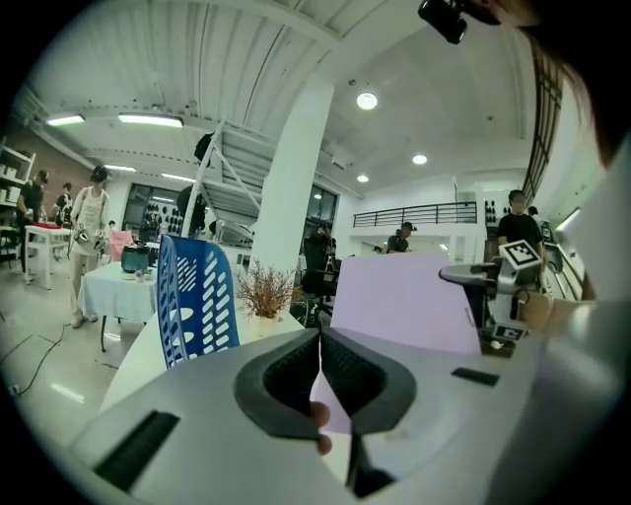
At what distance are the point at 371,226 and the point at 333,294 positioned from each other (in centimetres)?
602.1

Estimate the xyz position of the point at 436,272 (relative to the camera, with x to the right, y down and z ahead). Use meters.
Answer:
(0.235, 0.037, 0.248)

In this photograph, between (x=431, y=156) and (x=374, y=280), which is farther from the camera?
(x=431, y=156)

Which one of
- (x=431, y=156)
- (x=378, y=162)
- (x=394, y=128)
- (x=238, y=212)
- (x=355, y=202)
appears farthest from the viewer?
(x=355, y=202)

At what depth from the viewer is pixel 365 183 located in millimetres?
7474

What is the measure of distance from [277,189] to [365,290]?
770 millimetres

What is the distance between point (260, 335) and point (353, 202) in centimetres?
836.5

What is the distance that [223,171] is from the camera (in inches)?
56.82

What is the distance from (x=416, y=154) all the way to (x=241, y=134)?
6.550 meters

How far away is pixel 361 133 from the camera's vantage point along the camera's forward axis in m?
4.472

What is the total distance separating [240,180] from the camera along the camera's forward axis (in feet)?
2.908

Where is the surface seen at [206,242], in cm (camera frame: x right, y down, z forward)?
(-20.4, -2.2, 23.6)

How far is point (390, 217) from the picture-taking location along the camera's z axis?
20.602 ft

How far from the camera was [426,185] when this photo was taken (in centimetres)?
518.6

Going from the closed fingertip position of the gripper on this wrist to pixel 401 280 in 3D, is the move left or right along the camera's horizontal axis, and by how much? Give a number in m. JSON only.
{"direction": "right", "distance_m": 0.152}

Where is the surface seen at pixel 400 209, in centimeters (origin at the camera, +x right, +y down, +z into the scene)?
(366.8, -196.6, 593.0)

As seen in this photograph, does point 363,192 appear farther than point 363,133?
Yes

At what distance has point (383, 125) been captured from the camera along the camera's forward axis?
3861 millimetres

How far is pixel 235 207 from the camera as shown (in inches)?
57.51

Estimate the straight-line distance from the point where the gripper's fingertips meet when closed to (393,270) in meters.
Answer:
0.220

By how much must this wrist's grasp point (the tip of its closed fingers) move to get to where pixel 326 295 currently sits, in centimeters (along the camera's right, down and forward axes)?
(10.8, 47.2, 173.0)

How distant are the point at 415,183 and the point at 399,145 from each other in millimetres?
1950

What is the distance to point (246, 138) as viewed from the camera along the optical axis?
0.906 m

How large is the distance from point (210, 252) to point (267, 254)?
590 mm

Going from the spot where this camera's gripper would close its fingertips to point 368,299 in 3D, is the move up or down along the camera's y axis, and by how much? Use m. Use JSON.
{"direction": "down", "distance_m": 0.029}

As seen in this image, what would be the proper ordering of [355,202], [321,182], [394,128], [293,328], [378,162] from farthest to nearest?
[355,202] > [321,182] > [378,162] > [394,128] > [293,328]

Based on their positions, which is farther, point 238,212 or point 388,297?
point 238,212
